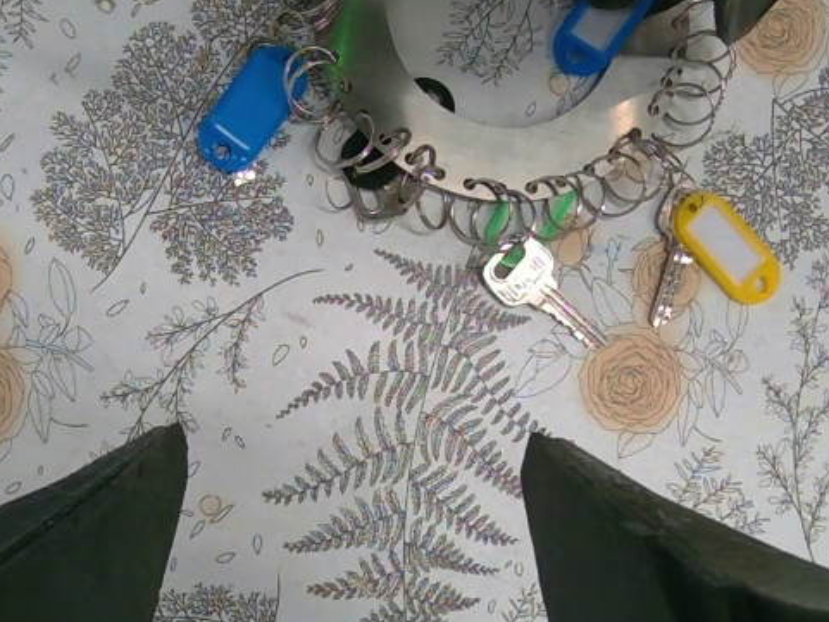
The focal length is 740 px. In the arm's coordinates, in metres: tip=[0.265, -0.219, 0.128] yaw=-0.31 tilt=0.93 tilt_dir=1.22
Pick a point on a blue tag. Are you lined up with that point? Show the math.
Blue tag: pixel (252, 107)
Spot straight below the gripper: (333, 430)
Error right in the picture ≈ -0.030 m
Error up in the picture ≈ 0.112 m
Picture right, in the arm's axes = (cos(yaw), sin(yaw)) = (cos(-0.31), sin(-0.31)) = (0.952, -0.305)
Picture up, in the arm's axes = (-sin(yaw), cos(yaw)) = (0.305, 0.952)
Move = error right · picture right + error up · picture up = -0.030 · (0.952, -0.305) + 0.112 · (0.305, 0.952) = (0.006, 0.116) m
New position = tip + move = (0.265, -0.219) + (0.006, 0.116) = (0.271, -0.103) m
Distance to move = √(0.006² + 0.116²) = 0.116 m
Lined up (within 0.02 m)? 0.116 ≥ 0.02, so no
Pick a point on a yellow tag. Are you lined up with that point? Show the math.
Yellow tag: pixel (719, 240)
Spot straight below the gripper: (333, 430)
Error right in the picture ≈ 0.142 m
Error up in the picture ≈ 0.071 m
Picture right, in the arm's axes = (cos(yaw), sin(yaw)) = (cos(-0.31), sin(-0.31)) = (0.952, -0.305)
Picture up, in the arm's axes = (-sin(yaw), cos(yaw)) = (0.305, 0.952)
Move = error right · picture right + error up · picture up = 0.142 · (0.952, -0.305) + 0.071 · (0.305, 0.952) = (0.157, 0.024) m
New position = tip + move = (0.265, -0.219) + (0.157, 0.024) = (0.422, -0.195) m
Distance to move = √(0.157² + 0.024²) = 0.159 m
Lined up (within 0.02 m)? 0.159 ≥ 0.02, so no
